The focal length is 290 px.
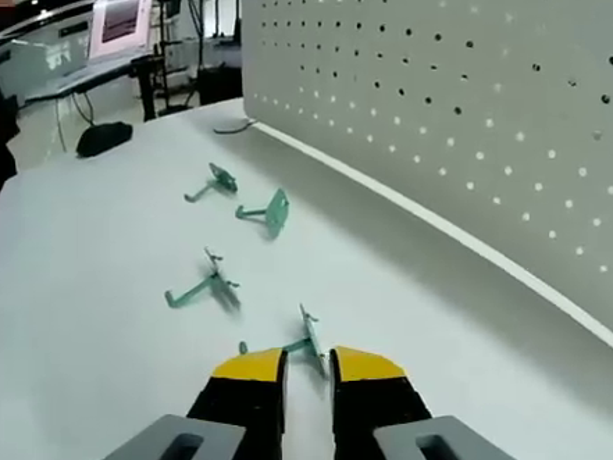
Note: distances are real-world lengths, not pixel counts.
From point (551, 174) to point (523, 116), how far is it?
43 mm

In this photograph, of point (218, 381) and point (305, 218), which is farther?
point (305, 218)

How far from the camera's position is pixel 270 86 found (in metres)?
0.34

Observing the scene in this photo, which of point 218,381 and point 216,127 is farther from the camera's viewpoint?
point 216,127

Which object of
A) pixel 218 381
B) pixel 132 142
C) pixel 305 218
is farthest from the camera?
pixel 132 142

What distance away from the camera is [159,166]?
1.031 feet

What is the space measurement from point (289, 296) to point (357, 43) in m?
0.22

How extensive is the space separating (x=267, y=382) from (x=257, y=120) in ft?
1.26

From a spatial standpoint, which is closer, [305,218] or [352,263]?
[352,263]

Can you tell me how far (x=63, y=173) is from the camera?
30.8 cm

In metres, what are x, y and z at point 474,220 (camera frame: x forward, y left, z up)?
(0.208, -0.135, 0.006)

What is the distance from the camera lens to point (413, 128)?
219 millimetres

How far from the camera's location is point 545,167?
0.14 metres

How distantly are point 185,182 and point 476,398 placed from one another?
30.6 centimetres

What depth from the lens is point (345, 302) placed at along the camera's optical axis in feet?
0.58

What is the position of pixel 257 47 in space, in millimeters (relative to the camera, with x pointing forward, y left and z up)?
(327, 64, 237)

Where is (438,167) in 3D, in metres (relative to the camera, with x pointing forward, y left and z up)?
(0.216, -0.107, 0.049)

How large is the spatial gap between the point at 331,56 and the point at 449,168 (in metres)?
0.15

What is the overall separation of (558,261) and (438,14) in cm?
20.2

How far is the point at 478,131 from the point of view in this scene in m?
0.18

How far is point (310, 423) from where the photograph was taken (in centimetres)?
11.9

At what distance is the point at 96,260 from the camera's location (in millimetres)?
191

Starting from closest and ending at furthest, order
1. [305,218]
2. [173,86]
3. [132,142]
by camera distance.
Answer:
[305,218], [132,142], [173,86]
